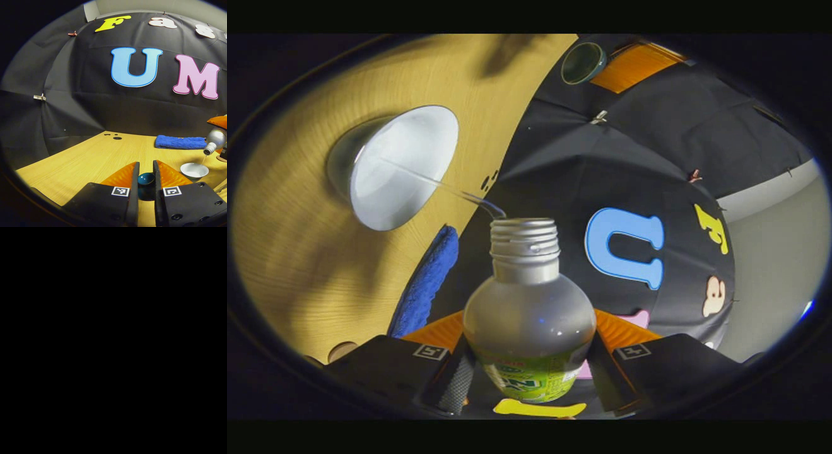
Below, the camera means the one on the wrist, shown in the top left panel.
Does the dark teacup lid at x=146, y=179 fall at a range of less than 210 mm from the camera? yep
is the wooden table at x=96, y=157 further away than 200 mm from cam yep
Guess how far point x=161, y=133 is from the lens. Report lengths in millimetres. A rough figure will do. around 599 mm
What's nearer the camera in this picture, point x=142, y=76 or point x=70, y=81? point x=142, y=76
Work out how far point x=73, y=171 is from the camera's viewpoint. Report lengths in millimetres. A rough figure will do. around 219 mm
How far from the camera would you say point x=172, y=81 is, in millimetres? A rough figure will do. around 509 mm
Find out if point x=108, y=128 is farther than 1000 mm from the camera nope
